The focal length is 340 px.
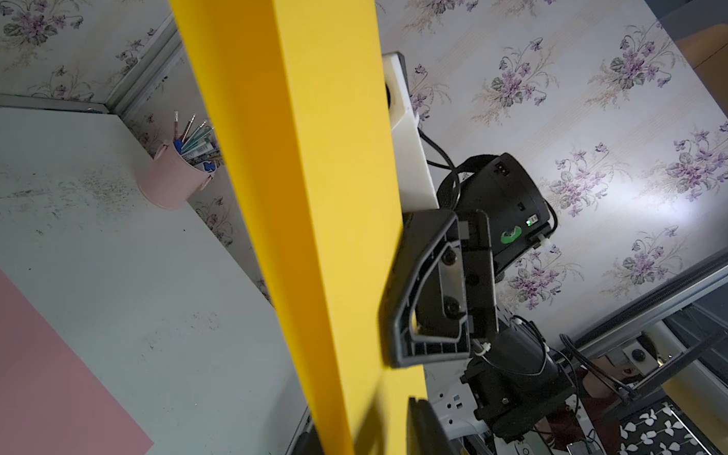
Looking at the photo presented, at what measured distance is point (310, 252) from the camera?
6.8 centimetres

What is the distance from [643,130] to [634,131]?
0.049 feet

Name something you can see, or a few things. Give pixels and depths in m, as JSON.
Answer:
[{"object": "paper", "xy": [307, 184], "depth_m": 0.063}]

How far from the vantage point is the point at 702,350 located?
1.853 feet

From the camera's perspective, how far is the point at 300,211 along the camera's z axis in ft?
0.213

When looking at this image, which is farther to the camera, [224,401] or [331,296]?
[224,401]

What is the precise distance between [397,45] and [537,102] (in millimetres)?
300

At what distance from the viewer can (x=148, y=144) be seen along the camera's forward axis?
2.756 ft

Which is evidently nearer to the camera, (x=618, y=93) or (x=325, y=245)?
(x=325, y=245)

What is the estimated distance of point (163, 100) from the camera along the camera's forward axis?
0.810 metres

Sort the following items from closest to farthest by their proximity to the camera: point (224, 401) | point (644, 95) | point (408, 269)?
1. point (408, 269)
2. point (224, 401)
3. point (644, 95)

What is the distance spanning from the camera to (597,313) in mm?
726

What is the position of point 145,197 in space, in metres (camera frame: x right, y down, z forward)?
(-0.428, -0.055, 0.698)

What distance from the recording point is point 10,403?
38.2 cm

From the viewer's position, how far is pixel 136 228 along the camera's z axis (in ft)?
2.093

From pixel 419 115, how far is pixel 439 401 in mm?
505

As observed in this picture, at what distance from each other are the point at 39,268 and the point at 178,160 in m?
0.265

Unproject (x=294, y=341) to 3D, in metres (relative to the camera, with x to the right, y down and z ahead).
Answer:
(-0.015, 0.023, 0.074)
